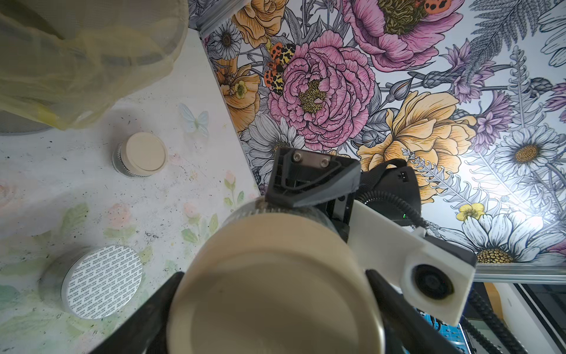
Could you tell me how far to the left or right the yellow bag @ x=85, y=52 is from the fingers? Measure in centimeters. Left 14.8 cm.
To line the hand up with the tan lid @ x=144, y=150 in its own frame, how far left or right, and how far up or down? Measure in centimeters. Left 25.3 cm, down 5.0 cm.
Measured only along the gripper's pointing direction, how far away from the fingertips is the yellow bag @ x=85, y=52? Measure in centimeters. Roughly 11.3 cm.
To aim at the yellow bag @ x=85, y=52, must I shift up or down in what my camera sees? Up.
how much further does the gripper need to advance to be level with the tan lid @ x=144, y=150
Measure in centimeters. Roughly 29.3 cm.
